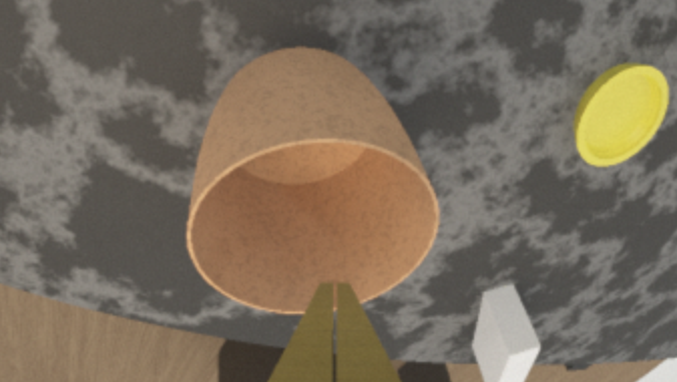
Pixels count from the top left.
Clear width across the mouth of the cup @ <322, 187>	7 centimeters
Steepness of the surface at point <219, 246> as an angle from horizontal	89 degrees
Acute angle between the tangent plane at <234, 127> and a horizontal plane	89 degrees
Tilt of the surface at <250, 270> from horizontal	89 degrees
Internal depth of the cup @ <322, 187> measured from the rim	6 centimeters
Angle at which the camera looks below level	47 degrees
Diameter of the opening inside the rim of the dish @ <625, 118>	5 centimeters
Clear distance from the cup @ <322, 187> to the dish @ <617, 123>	9 centimeters
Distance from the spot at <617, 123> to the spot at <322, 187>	16 centimeters
